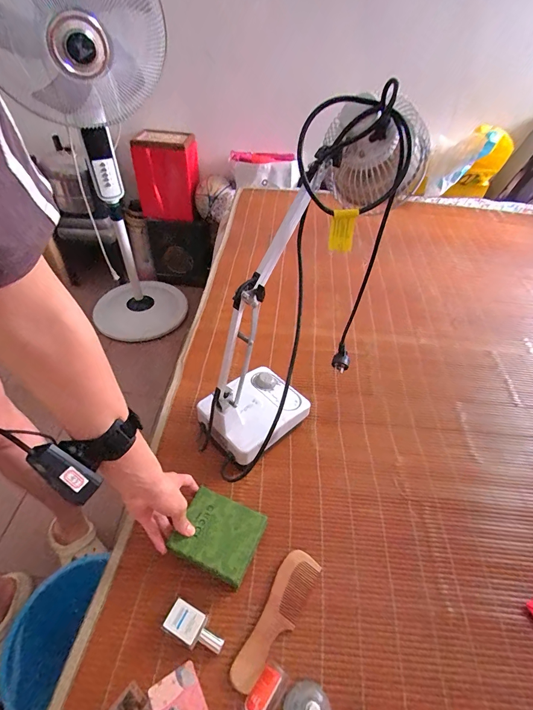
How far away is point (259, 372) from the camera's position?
72.2cm

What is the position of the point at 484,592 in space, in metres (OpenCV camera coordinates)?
(0.320, 0.349, 0.511)

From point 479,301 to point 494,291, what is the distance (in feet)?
0.231

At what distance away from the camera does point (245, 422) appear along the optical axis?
2.074ft

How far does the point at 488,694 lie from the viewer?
0.432 metres

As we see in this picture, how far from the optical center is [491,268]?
104.2 cm

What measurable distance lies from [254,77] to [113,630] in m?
1.667

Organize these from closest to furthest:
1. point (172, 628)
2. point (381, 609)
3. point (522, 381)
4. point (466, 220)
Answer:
point (172, 628) → point (381, 609) → point (522, 381) → point (466, 220)

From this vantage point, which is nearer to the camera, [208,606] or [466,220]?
[208,606]

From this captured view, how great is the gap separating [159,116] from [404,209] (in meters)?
1.069

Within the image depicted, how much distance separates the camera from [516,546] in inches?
21.89

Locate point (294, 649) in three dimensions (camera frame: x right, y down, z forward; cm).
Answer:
(3.6, 37.9, 44.7)

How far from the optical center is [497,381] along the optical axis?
0.781 metres

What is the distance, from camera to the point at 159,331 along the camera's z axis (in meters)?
1.769

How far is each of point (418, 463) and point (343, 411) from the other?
0.581 feet

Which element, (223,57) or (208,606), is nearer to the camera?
(208,606)

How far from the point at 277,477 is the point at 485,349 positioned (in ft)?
1.999

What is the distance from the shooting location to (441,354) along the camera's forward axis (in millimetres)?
837

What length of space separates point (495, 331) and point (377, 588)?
0.706m

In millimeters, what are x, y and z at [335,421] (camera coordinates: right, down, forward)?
(145, 140, 728)

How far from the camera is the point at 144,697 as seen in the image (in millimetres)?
406

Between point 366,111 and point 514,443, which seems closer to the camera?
point 366,111

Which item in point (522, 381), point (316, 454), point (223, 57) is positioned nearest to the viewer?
point (316, 454)
